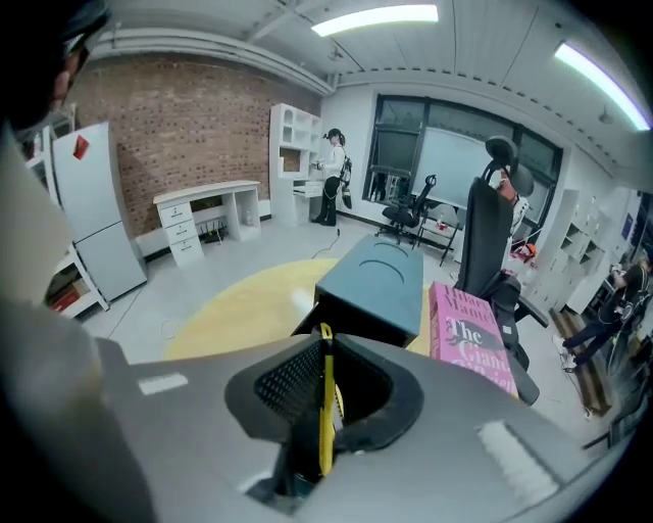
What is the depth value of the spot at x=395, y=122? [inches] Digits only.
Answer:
83.2
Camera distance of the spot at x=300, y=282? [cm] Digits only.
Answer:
31.3
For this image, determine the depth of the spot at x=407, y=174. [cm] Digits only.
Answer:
241.2
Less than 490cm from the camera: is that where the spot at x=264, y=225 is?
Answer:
yes
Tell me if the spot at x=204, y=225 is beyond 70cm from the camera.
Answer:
yes
